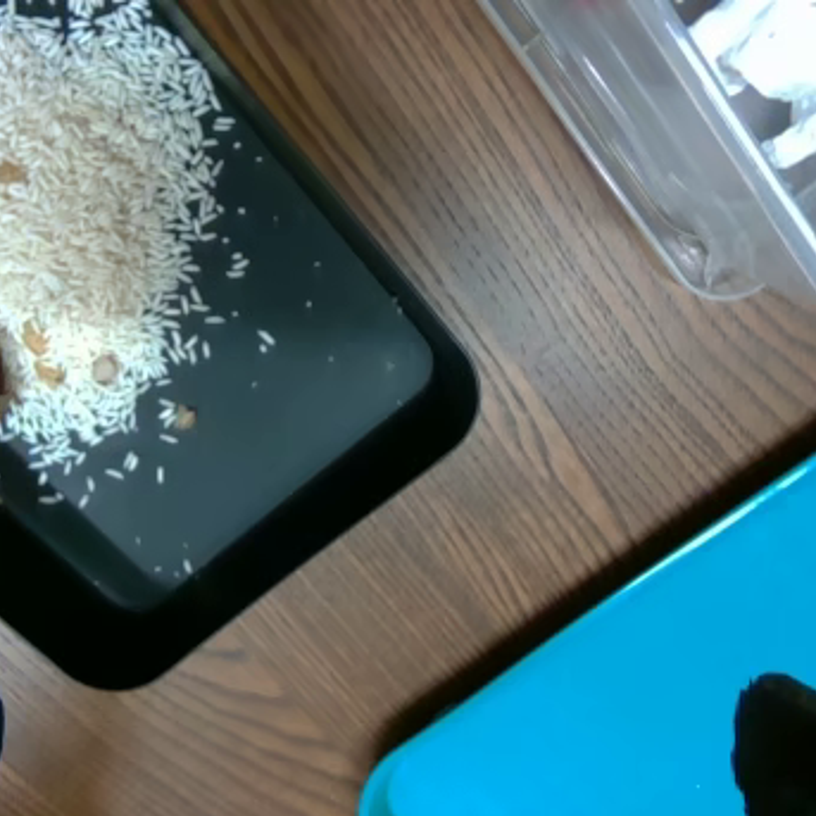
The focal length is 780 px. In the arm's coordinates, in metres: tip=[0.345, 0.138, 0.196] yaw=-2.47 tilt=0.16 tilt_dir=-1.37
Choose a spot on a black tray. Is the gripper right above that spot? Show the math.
Black tray: at (334, 415)
Going straight down, the gripper lands at: (332, 353)
Gap right in the image ≈ 0.001 m
Gap up in the image ≈ -0.023 m
Image right, in the arm's axes = (cos(yaw), sin(yaw)) = (cos(-2.47), sin(-2.47)) = (-0.783, -0.622)
Image up, in the arm's axes = (-sin(yaw), cos(yaw)) = (0.622, -0.783)
Move = gap right · image right + gap up · image up = 0.001 · (-0.783, -0.622) + (-0.023) · (0.622, -0.783) = (-0.015, 0.017) m
Target = tip + move = (0.345, 0.138) + (-0.015, 0.017) = (0.330, 0.155) m
Distance to move = √((-0.015)² + 0.017²) = 0.023 m
Lined up (within 0.02 m)? 0.023 ≥ 0.02, so no
